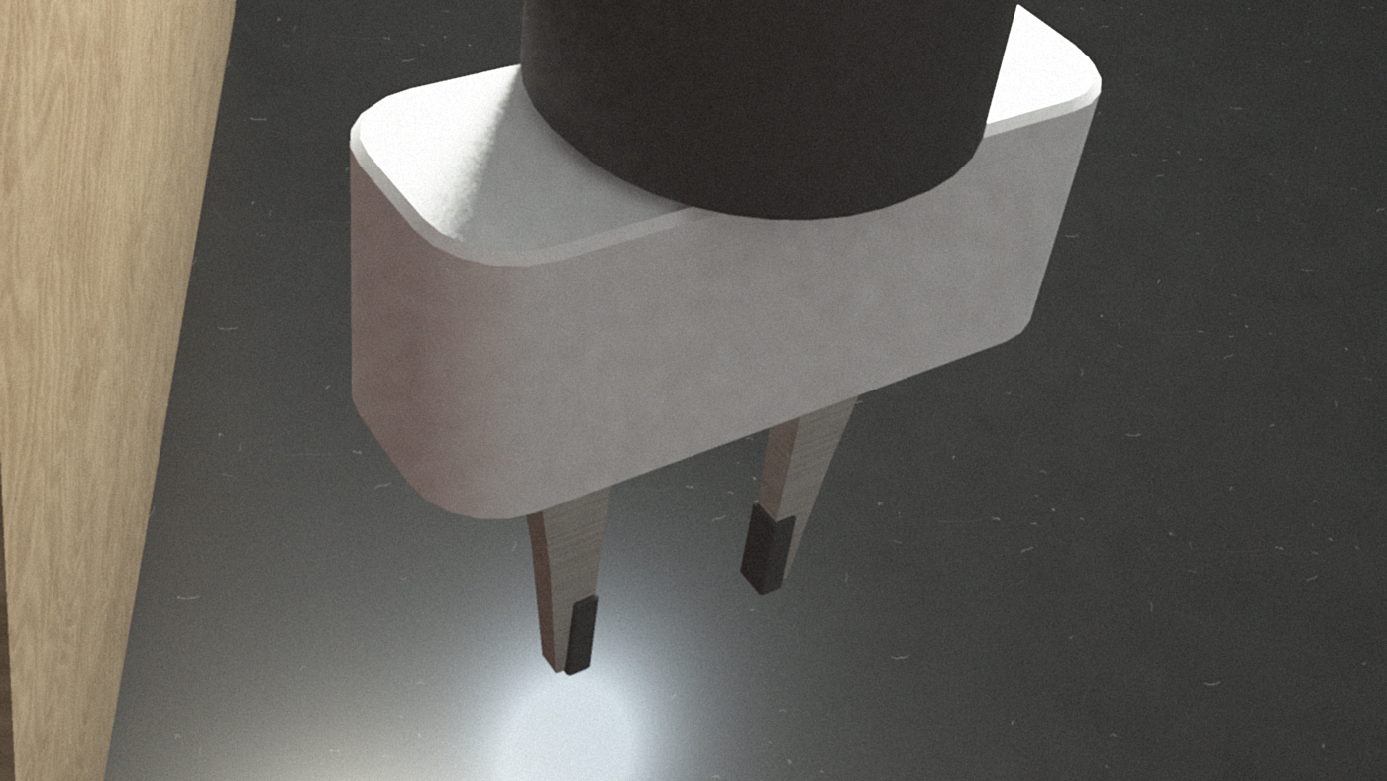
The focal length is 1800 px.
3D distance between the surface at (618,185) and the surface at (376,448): 119 centimeters.
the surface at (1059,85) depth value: 30 centimeters.
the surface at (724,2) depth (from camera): 24 centimeters.
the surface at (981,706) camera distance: 140 centimeters.
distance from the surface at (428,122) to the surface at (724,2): 6 centimeters.
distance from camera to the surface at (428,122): 27 centimeters.
